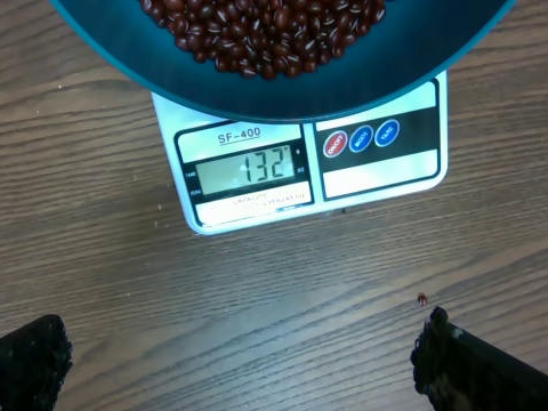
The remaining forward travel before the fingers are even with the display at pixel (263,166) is 123mm.
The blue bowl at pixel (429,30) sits 128mm from the gripper's fingertips.
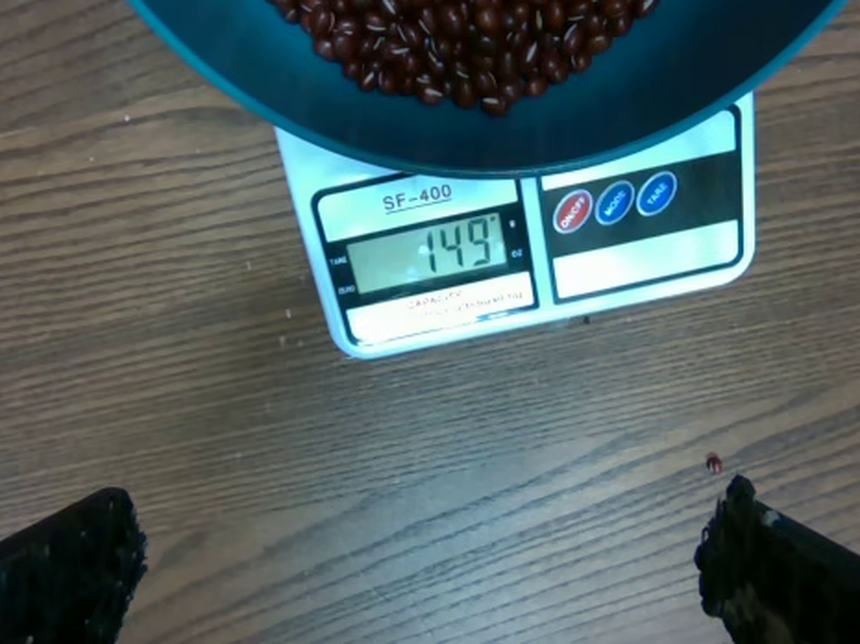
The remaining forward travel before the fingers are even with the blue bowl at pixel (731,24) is 81mm.
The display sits 123mm from the gripper's fingertips.
